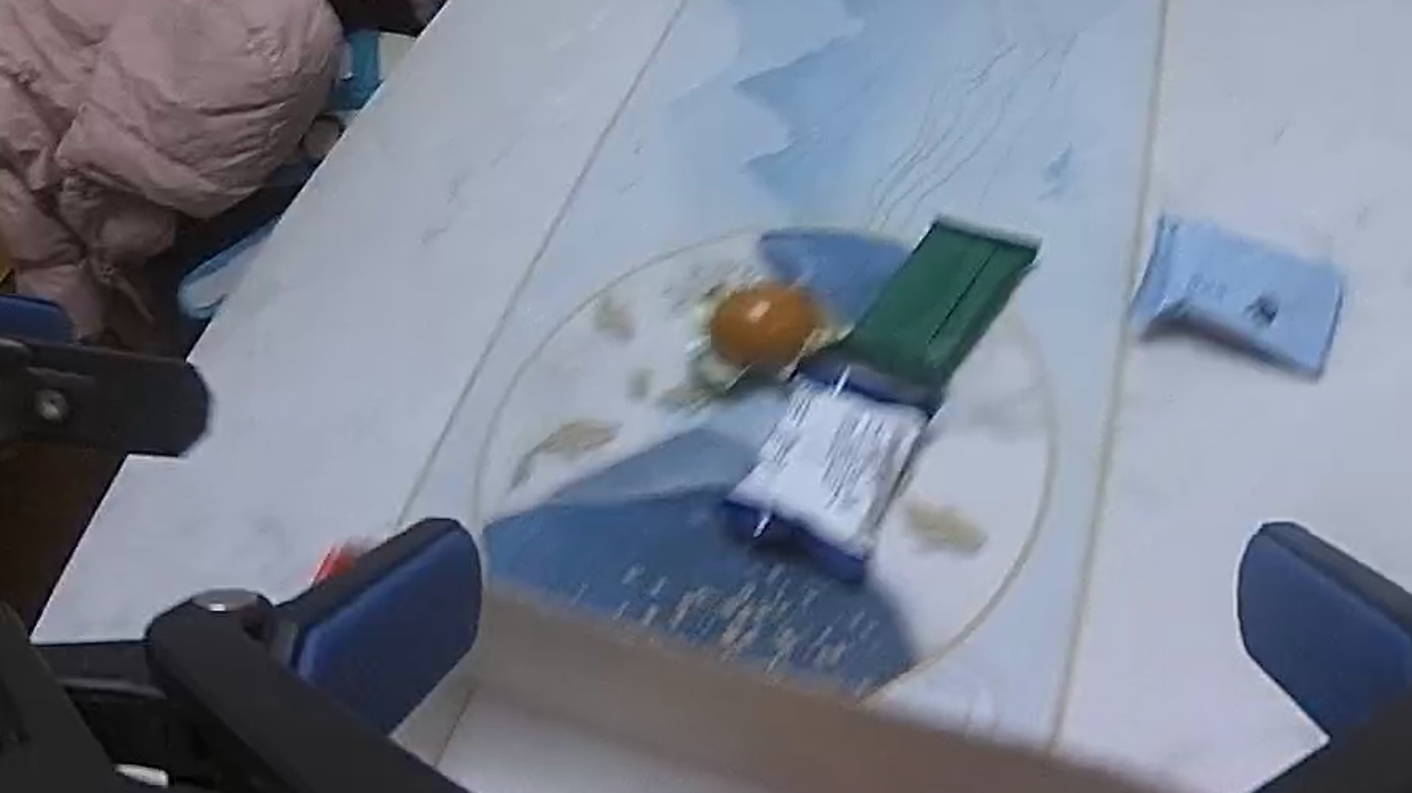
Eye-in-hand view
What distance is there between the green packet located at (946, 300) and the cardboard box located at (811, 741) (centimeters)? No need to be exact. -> 23 centimeters
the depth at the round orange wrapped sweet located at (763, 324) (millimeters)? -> 496 millimeters
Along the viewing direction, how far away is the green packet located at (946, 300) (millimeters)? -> 509 millimeters
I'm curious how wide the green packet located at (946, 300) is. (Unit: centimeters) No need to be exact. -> 5 centimeters
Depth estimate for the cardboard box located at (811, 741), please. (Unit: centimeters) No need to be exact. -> 32 centimeters
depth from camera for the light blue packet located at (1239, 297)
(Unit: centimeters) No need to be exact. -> 48 centimeters
